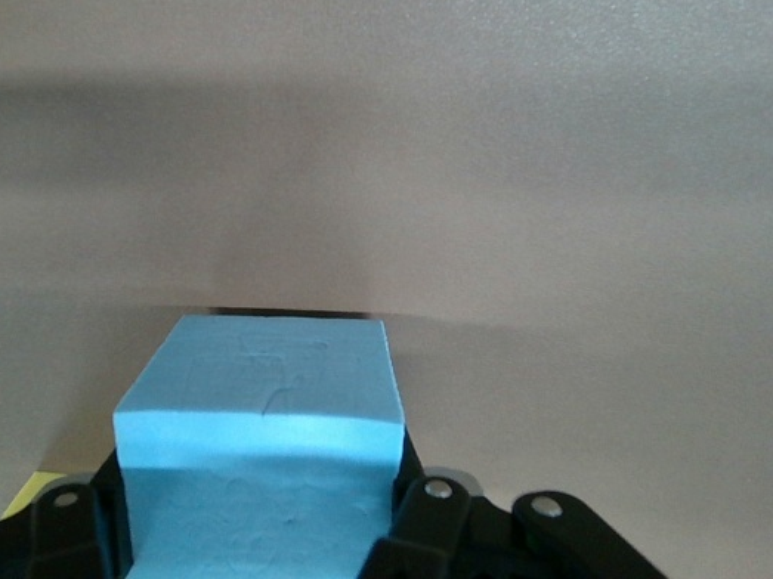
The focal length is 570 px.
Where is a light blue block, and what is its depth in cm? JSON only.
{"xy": [262, 424], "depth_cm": 11.4}
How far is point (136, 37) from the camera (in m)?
0.16
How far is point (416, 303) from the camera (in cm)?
17.7
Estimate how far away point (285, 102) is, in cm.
16.3
